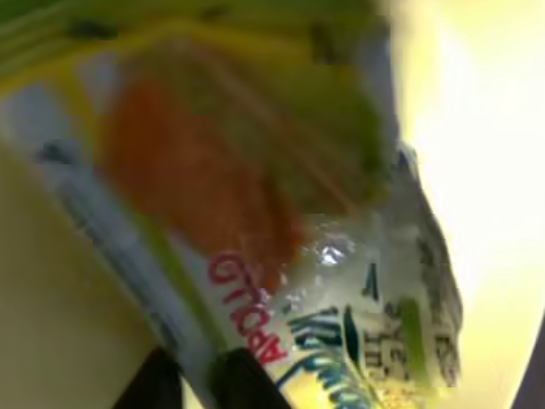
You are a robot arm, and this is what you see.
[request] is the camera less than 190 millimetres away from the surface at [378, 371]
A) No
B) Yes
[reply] B
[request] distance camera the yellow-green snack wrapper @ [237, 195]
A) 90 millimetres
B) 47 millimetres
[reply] A
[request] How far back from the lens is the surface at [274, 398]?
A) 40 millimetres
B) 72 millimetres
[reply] B
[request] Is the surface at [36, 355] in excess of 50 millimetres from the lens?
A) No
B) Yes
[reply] B
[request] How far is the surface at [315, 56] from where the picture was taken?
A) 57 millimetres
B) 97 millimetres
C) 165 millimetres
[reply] B
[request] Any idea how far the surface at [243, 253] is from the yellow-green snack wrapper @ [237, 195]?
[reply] 11 millimetres.
